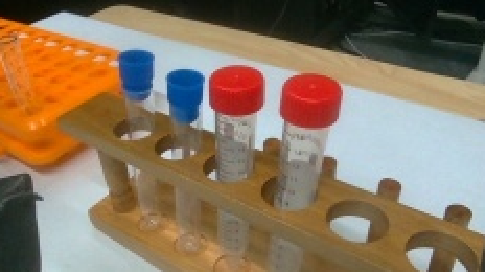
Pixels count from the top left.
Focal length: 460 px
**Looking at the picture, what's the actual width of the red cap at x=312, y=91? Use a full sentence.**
Side to side, the width of the red cap at x=312, y=91 is about 0.7 inches.

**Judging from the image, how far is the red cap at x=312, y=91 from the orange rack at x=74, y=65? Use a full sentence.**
Taking depth into account, the red cap at x=312, y=91 and the orange rack at x=74, y=65 are 11.2 inches apart.

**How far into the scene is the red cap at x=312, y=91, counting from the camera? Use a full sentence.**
As far as I can tell, the red cap at x=312, y=91 is 6.1 inches from the camera.

